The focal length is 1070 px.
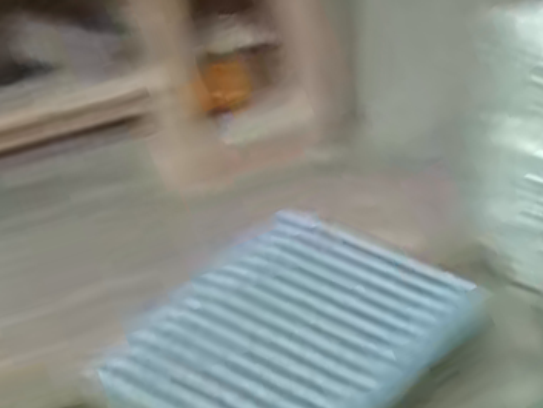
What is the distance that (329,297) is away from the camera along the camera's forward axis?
53.3 cm

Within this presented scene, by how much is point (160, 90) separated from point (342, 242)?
82.20 inches

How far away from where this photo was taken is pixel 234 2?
242.3cm

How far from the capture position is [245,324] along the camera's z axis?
52.3cm

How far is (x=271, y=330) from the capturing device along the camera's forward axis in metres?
0.521

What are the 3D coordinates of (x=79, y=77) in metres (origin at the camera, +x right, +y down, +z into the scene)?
(-0.420, -0.279, 2.497)

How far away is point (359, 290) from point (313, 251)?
0.038 meters

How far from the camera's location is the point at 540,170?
0.498m

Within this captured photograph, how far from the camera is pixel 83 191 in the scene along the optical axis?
2.925 metres

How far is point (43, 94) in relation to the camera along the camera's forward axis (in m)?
2.546

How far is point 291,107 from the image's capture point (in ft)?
8.980

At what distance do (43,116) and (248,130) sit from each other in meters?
0.492

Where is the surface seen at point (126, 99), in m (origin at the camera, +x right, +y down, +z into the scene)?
(-0.333, -0.245, 2.620)

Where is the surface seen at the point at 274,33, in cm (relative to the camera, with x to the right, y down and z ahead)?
(1.1, -39.3, 251.4)

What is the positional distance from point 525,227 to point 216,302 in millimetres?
158

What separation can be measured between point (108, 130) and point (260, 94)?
379 millimetres

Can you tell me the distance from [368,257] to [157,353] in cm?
11.6

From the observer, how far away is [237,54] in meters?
2.572
